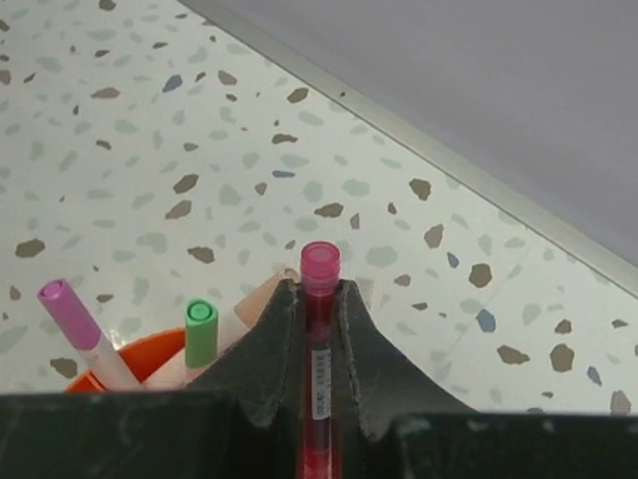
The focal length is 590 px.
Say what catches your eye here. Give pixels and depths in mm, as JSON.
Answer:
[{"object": "pink pen", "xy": [316, 350], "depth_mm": 133}]

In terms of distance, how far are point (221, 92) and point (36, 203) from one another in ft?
0.54

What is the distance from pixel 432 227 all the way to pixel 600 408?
37.7 cm

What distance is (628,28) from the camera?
31.2 cm

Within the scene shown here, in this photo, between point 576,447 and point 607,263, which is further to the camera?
point 607,263

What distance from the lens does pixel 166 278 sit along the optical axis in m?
0.38

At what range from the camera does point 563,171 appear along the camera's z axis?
413mm

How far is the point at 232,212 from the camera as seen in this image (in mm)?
408

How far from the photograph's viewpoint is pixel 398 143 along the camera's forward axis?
1.461ft

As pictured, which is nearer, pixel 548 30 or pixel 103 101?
pixel 548 30

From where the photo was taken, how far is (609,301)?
1.242 ft

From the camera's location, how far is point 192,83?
0.47 metres

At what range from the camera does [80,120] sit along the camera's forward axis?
44.9 centimetres

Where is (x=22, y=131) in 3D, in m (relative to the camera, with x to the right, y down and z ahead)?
(-0.226, -0.083, 0.442)

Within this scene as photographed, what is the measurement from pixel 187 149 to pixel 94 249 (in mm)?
102

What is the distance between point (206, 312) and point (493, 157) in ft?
0.98

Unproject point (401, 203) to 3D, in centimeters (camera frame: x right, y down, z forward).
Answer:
(5.8, -2.5, 41.5)

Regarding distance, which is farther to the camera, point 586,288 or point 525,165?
point 525,165
